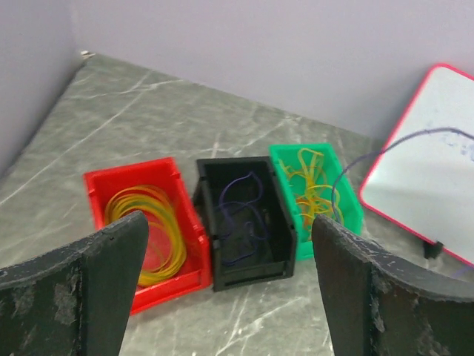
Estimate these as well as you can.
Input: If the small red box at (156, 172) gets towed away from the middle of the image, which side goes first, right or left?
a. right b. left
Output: b.
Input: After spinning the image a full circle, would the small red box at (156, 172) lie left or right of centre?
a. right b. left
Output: b.
